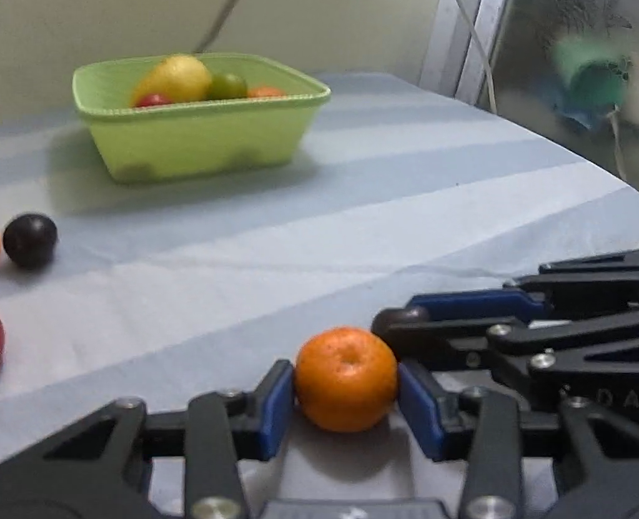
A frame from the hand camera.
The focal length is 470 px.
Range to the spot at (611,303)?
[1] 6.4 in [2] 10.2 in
[1]

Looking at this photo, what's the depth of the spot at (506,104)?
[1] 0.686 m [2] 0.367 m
[1]

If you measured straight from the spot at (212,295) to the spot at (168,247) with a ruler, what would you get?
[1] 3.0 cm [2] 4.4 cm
[2]

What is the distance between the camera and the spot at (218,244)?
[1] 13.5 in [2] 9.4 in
[2]

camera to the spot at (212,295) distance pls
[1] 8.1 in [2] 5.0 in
[1]

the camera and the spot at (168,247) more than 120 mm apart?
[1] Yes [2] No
[1]

